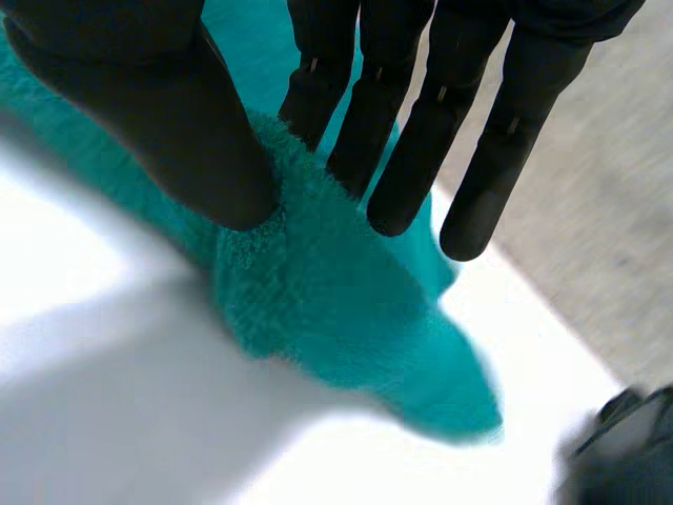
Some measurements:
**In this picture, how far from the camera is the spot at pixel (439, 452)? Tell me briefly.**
The camera is 20.5 centimeters from the spot at pixel (439, 452).

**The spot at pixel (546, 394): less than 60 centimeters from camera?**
Yes

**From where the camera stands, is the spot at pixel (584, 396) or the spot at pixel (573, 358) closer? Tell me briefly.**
The spot at pixel (584, 396), by the look of it.

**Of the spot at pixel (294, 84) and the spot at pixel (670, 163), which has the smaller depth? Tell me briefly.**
The spot at pixel (294, 84) is in front.

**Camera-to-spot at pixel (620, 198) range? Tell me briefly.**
Somewhere near 50.1 centimeters.

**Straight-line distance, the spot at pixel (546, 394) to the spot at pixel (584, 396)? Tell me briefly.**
That's roughly 9.2 centimeters.

